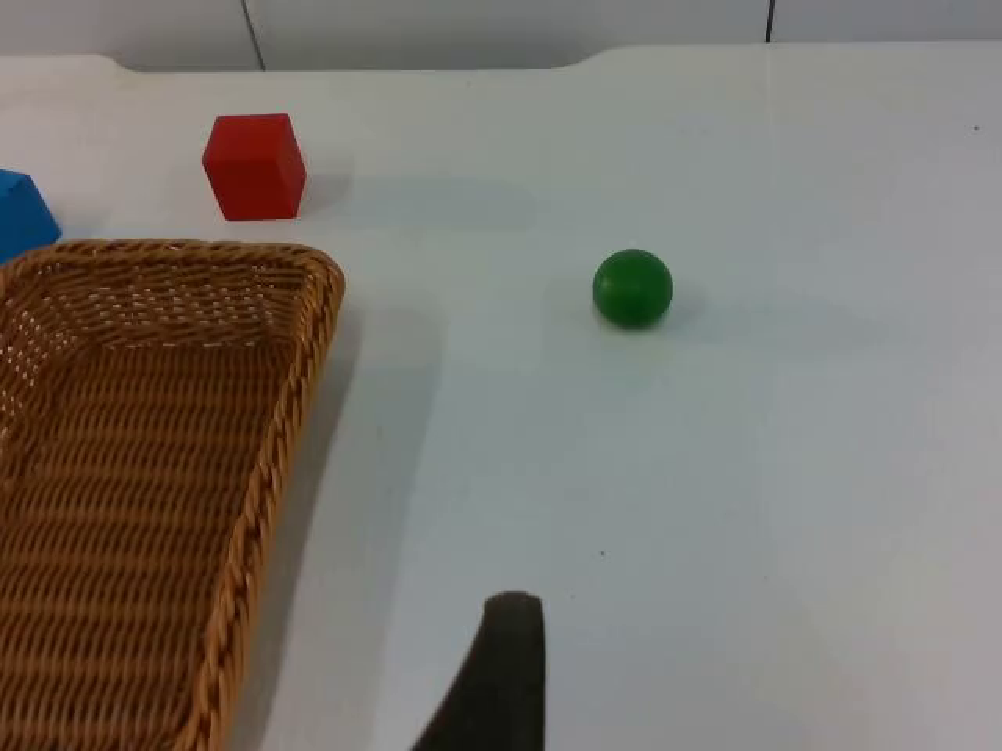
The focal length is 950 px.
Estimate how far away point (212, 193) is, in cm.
65.5
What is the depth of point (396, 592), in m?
0.443
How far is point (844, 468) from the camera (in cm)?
46.8
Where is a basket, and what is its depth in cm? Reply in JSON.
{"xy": [306, 360], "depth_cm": 46.0}
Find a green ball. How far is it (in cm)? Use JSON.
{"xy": [634, 288], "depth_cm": 51.5}
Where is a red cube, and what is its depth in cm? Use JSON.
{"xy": [254, 165], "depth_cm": 59.7}
